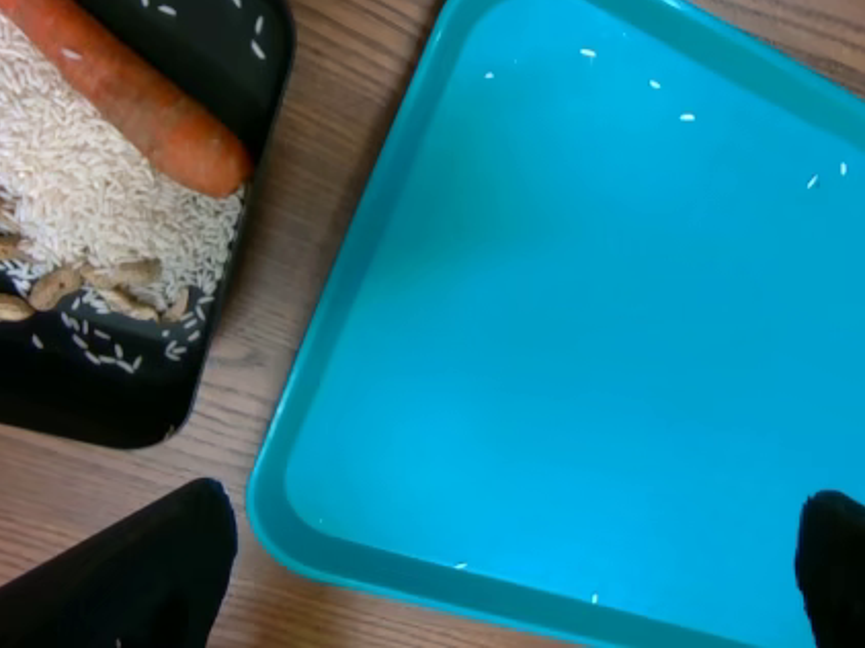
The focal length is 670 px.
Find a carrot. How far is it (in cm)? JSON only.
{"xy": [181, 138], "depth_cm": 22.9}
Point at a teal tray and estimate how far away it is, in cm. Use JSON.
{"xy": [695, 306], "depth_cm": 31.7}
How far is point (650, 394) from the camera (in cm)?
32.9
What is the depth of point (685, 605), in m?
0.380
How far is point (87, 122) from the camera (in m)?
0.235
